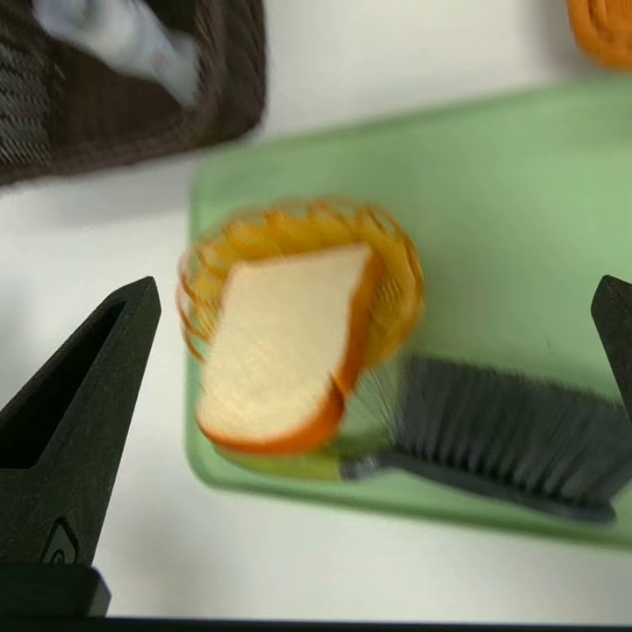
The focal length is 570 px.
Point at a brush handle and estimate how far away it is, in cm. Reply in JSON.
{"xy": [599, 514], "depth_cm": 28.6}
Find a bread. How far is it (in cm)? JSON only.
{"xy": [283, 358], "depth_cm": 33.4}
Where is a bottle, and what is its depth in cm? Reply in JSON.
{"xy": [115, 29], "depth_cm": 33.5}
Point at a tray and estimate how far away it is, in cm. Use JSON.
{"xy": [552, 187], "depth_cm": 34.3}
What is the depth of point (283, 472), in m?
0.390
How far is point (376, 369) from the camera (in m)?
0.389
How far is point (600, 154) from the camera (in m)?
0.331
